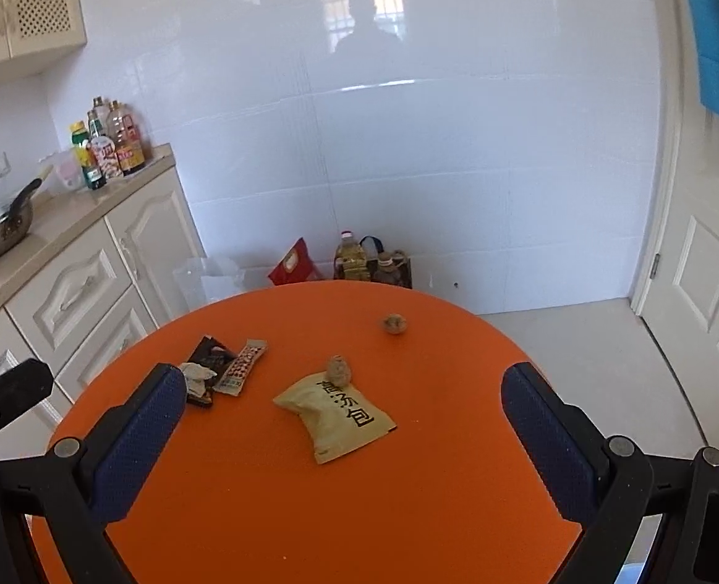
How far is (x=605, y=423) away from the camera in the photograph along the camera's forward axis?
991 mm

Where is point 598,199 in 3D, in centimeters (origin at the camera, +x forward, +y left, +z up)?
(116.7, -88.0, 31.5)

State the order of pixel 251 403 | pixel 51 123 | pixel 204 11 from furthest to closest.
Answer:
pixel 51 123, pixel 204 11, pixel 251 403

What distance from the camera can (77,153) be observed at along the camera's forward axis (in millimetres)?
971

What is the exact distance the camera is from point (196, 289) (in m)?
1.168

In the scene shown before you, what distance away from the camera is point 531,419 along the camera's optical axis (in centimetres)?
9.1

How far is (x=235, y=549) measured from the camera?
0.253 meters

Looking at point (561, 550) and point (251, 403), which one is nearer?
point (561, 550)

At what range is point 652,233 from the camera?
1.152 metres

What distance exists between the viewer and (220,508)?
0.287 meters

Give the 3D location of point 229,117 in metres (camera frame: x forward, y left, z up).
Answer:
(1.110, 0.428, 0.571)

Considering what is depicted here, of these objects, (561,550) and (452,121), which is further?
(452,121)

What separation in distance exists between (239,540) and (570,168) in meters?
1.344

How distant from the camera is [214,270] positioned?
1.136 meters

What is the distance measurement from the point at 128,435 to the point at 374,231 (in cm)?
128.3

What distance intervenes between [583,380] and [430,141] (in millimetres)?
968

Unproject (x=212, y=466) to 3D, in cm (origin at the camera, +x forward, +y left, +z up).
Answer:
(32.4, 13.9, -17.2)

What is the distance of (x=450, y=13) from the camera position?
875mm

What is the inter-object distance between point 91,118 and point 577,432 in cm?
143.1

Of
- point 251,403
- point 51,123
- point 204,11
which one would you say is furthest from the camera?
point 51,123

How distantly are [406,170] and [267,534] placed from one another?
1122 mm

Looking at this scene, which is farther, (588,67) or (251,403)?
(588,67)

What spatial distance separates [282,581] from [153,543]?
0.125 meters
